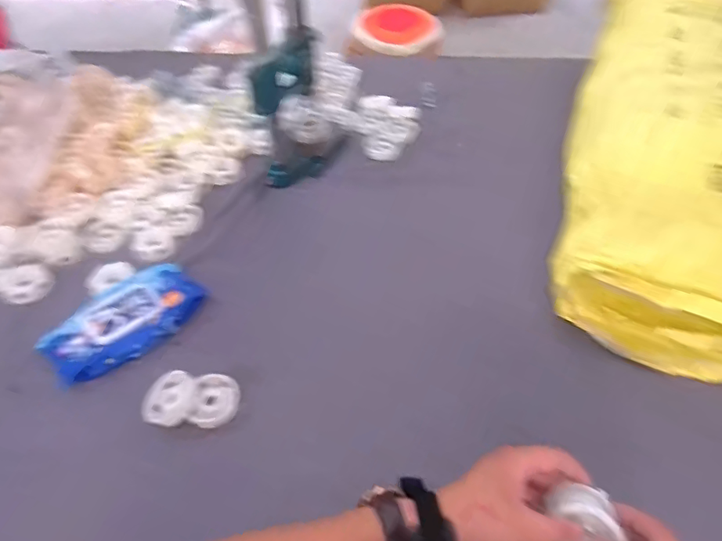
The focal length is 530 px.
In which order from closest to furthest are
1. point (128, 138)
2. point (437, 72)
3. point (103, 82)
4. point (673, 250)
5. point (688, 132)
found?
point (673, 250), point (688, 132), point (128, 138), point (103, 82), point (437, 72)

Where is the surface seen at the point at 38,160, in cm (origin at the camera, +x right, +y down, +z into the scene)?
(-55.2, -18.8, 91.1)

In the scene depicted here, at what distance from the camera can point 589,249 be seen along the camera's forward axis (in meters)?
0.65

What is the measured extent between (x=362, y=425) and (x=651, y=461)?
378 mm

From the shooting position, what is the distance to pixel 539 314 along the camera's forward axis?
805mm

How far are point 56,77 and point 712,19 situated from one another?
119.0 centimetres

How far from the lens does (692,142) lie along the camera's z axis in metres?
0.80

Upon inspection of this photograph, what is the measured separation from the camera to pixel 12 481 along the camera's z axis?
62.5 centimetres

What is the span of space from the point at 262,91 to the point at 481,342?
0.52 metres

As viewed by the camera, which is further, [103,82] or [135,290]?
[103,82]

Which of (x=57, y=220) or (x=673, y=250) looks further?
(x=57, y=220)

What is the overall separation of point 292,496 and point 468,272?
1.411 ft

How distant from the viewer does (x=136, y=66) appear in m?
1.16

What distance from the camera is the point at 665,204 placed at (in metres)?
0.73

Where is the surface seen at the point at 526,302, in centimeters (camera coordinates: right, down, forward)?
(25.4, 4.9, 82.3)

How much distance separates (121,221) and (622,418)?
807 mm

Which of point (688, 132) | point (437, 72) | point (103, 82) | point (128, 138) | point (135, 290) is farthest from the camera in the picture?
point (437, 72)

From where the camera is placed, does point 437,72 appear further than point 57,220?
Yes

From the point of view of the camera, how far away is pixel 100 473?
65.1 cm

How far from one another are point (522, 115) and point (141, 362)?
834mm

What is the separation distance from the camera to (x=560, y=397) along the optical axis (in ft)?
2.47

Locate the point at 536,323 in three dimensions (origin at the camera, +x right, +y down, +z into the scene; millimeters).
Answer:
(262, 79, 800)

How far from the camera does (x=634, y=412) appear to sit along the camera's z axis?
708 millimetres
